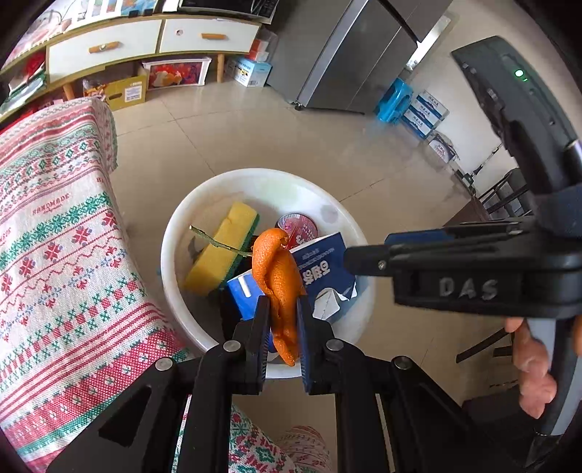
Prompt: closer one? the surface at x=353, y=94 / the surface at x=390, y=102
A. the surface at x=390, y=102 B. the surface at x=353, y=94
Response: B.

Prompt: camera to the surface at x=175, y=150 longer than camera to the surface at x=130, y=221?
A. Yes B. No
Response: A.

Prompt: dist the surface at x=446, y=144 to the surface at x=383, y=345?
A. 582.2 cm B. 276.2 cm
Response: B.

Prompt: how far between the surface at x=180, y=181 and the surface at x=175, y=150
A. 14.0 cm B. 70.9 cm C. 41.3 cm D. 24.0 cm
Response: A.

